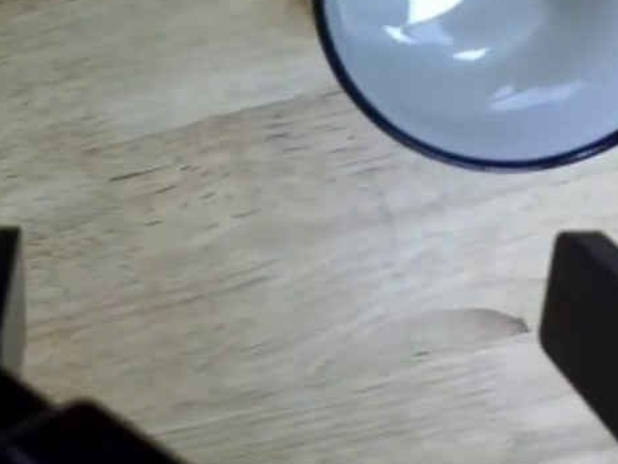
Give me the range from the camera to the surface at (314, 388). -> Depth: 365 millimetres.
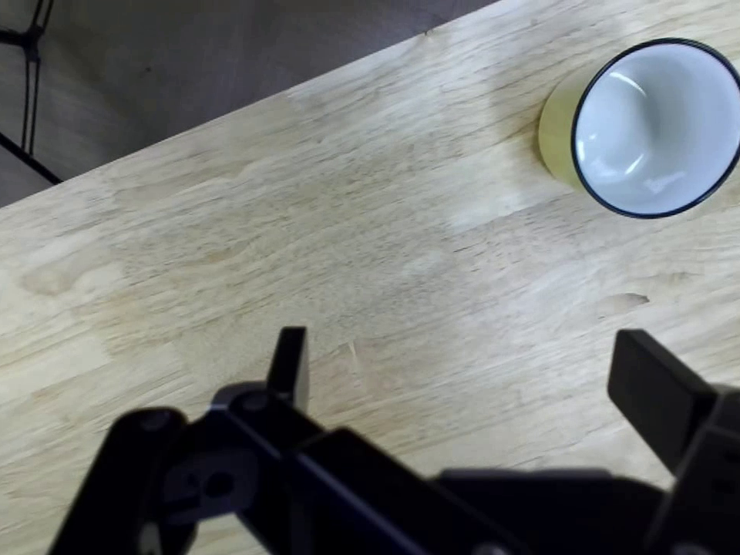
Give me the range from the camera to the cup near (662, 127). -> Depth: 383 millimetres.
